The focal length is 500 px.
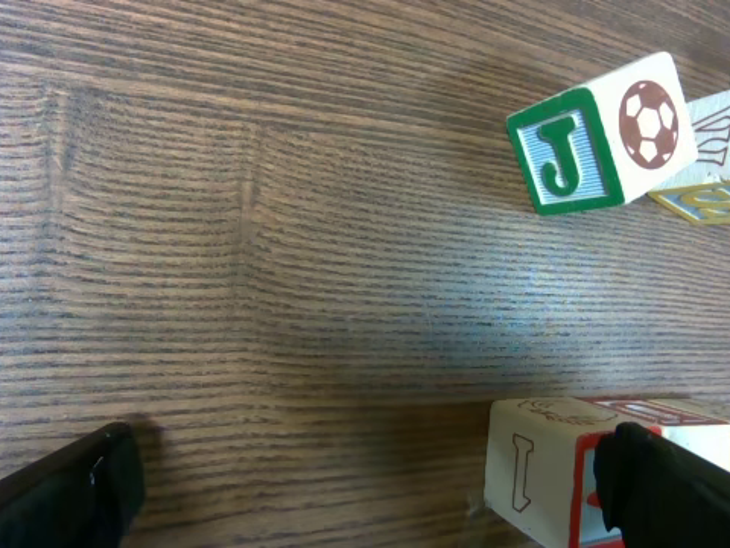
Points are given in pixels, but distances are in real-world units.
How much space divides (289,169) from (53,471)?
0.07 metres

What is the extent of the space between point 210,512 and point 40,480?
0.04 metres

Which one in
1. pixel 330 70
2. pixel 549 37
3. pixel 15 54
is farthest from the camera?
pixel 549 37

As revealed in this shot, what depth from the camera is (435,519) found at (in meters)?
0.13

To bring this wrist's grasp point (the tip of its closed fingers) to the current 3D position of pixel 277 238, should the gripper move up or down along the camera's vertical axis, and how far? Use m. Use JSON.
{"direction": "up", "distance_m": 0.042}

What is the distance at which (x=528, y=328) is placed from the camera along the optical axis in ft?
0.46

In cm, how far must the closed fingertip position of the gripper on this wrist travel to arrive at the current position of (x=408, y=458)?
3.4

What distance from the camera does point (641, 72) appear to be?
4.47 inches

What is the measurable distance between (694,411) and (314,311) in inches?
4.64

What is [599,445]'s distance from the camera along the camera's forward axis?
10.5cm

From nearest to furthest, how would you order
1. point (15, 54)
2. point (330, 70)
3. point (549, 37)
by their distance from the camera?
point (15, 54) < point (330, 70) < point (549, 37)

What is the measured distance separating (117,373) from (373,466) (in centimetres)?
6.2

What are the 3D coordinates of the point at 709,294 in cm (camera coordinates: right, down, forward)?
(12.4, 0.7, 17.4)

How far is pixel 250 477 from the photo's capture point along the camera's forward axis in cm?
10.9

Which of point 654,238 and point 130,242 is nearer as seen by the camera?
point 130,242

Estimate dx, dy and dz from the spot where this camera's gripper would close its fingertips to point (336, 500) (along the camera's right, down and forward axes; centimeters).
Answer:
(-0.8, 2.0, 2.2)

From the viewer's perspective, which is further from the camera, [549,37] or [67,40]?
[549,37]

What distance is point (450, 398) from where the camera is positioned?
0.13 metres

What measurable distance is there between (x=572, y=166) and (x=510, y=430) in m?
0.07

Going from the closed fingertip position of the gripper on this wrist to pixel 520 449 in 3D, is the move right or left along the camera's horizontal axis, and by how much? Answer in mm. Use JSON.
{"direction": "right", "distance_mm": 38}

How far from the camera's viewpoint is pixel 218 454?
0.11 metres

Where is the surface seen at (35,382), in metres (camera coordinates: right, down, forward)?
(-0.062, 0.020, 0.093)

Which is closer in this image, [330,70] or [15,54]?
[15,54]

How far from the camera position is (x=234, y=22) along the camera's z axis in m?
0.11

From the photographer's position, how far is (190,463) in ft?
0.34

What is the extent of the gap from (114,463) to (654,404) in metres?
0.15

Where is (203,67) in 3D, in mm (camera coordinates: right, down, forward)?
(-34, -43, 104)
